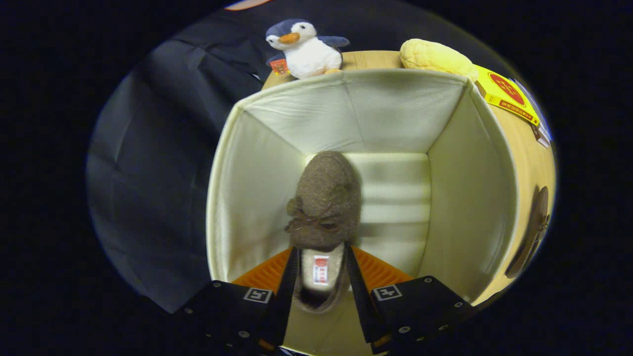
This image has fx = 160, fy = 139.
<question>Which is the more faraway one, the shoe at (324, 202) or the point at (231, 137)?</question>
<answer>shoe at (324, 202)</answer>
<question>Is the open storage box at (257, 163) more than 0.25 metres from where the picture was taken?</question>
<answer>no</answer>
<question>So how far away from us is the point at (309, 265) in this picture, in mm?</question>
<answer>130</answer>
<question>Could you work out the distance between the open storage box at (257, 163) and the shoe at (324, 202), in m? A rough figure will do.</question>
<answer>0.08</answer>
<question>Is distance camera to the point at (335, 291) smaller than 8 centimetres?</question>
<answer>no</answer>
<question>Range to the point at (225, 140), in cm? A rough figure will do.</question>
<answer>11</answer>
